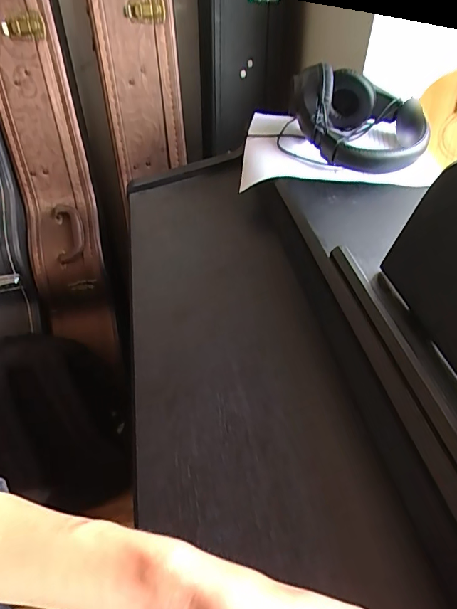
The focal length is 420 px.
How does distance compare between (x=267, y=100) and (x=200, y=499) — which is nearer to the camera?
(x=200, y=499)

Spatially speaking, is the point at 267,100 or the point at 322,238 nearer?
the point at 322,238

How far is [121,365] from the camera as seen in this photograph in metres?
0.965

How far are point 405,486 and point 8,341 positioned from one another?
0.851 meters

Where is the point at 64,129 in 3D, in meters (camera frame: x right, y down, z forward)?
(-0.375, -0.401, 0.962)

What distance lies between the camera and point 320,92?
563mm

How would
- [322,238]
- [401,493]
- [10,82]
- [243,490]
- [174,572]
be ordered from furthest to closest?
[10,82] → [322,238] → [243,490] → [401,493] → [174,572]

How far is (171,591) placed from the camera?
0.213 m

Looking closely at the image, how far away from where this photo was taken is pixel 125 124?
0.929m

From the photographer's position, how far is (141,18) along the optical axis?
90.4 centimetres

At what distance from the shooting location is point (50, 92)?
880 mm

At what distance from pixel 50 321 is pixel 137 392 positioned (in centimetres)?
67.8

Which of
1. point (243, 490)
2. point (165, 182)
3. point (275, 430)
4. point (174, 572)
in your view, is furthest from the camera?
point (165, 182)

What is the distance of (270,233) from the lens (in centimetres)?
51.8

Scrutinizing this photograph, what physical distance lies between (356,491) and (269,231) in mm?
317

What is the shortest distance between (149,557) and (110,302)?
2.635 feet

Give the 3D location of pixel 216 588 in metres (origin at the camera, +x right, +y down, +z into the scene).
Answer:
(-0.006, 0.139, 0.206)

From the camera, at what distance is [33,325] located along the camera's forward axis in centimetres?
95.7

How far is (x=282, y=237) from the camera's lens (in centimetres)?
49.7

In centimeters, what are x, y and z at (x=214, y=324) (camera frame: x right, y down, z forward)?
(-1.5, 2.2, 46.4)

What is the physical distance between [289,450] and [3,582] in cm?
21.1

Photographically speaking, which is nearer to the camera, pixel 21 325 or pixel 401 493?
pixel 401 493

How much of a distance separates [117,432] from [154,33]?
35.91 inches
